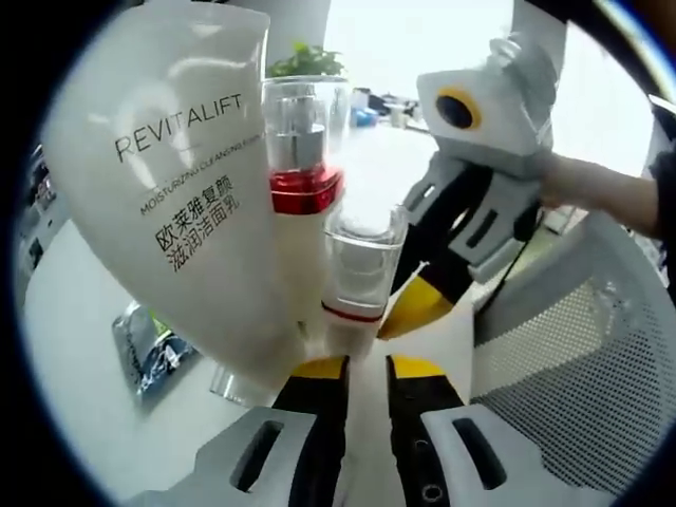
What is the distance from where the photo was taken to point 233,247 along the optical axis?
49mm

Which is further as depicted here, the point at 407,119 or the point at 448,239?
the point at 407,119

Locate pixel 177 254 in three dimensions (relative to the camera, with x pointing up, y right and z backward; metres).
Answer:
(0.001, -0.034, -0.032)

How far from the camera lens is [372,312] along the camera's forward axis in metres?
0.09

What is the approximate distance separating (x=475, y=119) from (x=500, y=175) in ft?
0.12

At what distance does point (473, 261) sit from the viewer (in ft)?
0.34

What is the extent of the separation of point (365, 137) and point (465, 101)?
592mm

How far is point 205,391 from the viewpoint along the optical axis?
11.6 centimetres

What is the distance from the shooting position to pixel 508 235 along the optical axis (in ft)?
0.31

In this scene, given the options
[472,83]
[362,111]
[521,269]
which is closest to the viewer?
[472,83]

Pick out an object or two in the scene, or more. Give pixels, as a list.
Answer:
- big white REVITALIFT tube (169, 191)
- thin red ring (353, 314)
- red band (304, 191)

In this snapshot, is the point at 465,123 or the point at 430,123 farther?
the point at 430,123

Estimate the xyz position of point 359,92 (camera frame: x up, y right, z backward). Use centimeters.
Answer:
(63.8, -0.1, -67.9)

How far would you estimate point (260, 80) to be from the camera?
0.128 feet

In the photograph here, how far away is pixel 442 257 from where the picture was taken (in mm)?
115

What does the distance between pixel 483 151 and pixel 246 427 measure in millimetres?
159

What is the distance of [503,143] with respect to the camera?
0.08 m

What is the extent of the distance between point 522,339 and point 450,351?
7.0 cm
